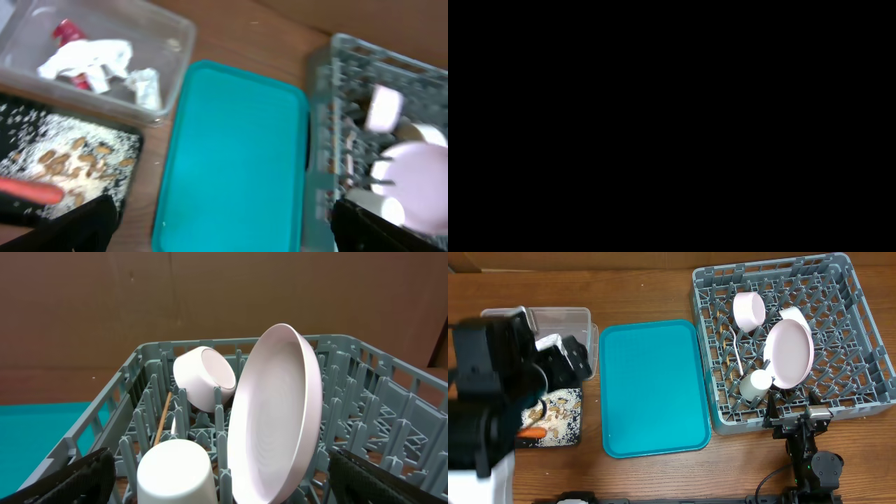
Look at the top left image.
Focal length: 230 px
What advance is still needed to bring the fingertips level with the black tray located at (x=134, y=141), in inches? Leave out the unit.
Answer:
12
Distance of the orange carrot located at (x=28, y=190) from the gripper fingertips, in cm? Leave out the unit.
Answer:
40
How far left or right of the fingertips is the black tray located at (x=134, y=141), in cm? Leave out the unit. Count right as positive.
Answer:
-17
